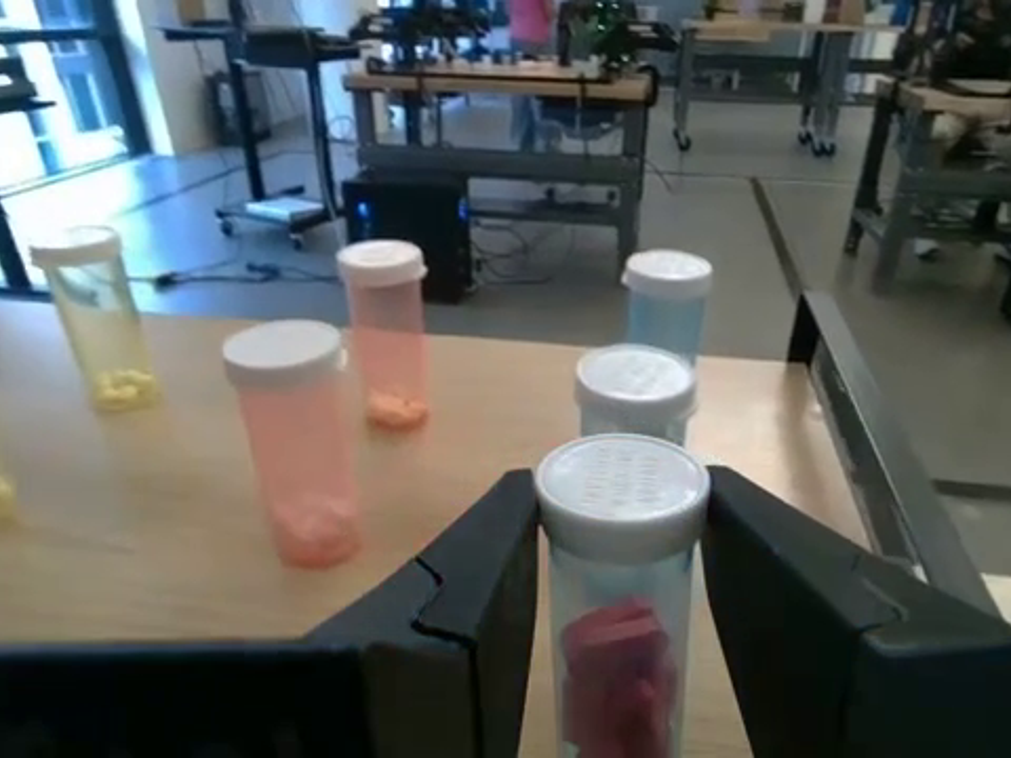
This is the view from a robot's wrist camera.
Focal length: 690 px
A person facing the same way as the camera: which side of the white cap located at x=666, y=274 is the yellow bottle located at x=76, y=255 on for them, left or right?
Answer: left
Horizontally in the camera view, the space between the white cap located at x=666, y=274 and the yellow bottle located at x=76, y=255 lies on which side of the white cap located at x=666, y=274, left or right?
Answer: left
